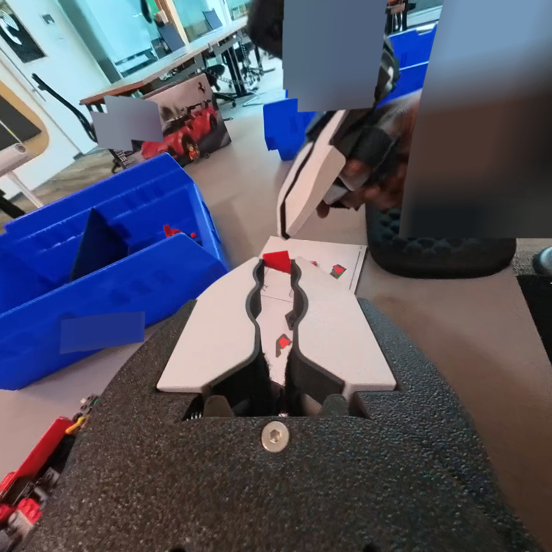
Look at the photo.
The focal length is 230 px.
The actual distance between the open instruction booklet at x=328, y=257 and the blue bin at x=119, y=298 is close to 224 millimeters.
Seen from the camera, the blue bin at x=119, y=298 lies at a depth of 225 millimeters.
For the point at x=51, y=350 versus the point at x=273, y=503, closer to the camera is the point at x=273, y=503.
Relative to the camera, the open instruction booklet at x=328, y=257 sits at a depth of 273 millimeters.
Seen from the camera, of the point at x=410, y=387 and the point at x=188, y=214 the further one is the point at x=188, y=214.
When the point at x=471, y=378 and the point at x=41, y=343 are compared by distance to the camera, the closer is the point at x=471, y=378.
